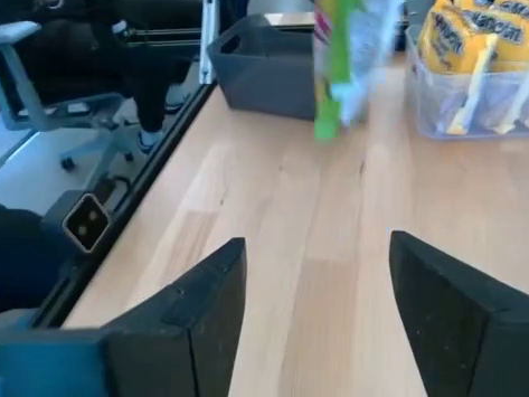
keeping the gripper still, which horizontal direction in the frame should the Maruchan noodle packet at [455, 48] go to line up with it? left
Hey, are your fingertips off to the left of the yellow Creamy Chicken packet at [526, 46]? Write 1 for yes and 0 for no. 1
